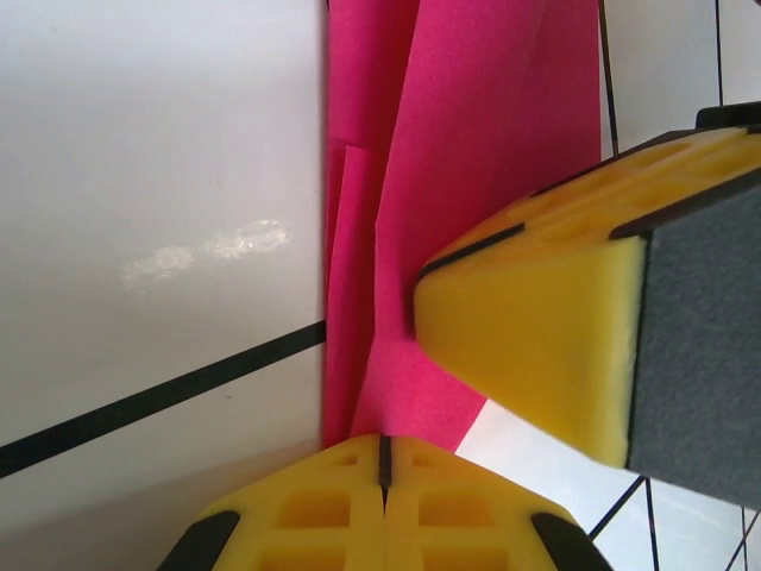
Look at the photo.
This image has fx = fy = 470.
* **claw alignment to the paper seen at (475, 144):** 0.02 m to the right, then 0.05 m up.
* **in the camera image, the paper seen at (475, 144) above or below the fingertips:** Above.
